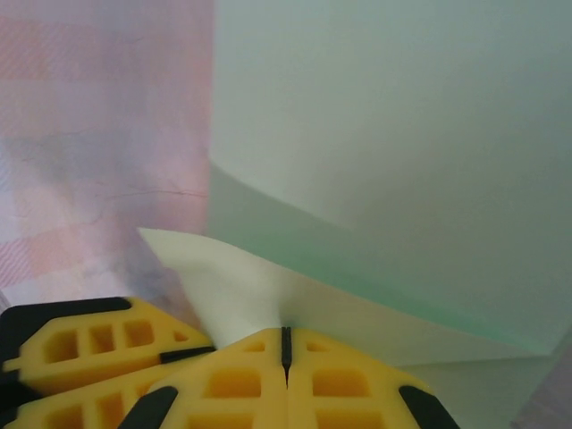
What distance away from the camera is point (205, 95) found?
0.344 feet

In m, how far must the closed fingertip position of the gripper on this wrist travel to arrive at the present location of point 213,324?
0.030

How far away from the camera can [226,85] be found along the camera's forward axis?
9.8 centimetres

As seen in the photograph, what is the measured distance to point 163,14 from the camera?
10.8cm

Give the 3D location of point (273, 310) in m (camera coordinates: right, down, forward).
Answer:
(-0.002, 0.025, 0.093)

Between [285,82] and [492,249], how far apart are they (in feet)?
0.190

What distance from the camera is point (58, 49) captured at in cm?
16.2

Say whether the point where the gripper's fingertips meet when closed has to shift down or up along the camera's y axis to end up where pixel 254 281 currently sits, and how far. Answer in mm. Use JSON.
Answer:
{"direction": "up", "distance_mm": 18}

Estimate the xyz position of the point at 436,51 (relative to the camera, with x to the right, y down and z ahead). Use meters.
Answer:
(0.028, -0.029, 0.062)

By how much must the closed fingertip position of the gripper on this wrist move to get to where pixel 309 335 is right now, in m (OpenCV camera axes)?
(0.005, -0.006, -0.008)

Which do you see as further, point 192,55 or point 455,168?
point 192,55

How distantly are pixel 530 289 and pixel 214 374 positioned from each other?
0.061m

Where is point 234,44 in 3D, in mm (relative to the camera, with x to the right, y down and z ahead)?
(-12, -45, 92)

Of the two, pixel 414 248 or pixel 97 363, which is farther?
pixel 97 363

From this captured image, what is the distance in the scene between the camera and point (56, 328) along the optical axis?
0.115 meters

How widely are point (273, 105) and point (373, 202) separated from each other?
35mm

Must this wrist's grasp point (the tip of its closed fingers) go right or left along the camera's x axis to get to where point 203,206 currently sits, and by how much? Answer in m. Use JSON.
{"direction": "left", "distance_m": 0.028}

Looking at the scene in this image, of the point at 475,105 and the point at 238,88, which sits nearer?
the point at 475,105

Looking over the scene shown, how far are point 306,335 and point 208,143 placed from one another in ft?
0.210

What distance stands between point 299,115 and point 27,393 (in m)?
0.114

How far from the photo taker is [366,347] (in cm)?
8.3

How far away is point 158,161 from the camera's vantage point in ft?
0.431

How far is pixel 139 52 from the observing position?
121 mm

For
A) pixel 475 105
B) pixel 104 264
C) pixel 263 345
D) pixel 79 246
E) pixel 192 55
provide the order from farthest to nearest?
pixel 79 246 → pixel 104 264 → pixel 192 55 → pixel 263 345 → pixel 475 105

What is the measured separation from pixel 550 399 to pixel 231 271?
0.243ft

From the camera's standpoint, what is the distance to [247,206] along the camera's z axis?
0.347 feet

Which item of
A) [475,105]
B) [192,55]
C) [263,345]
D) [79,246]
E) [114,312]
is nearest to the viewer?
[475,105]
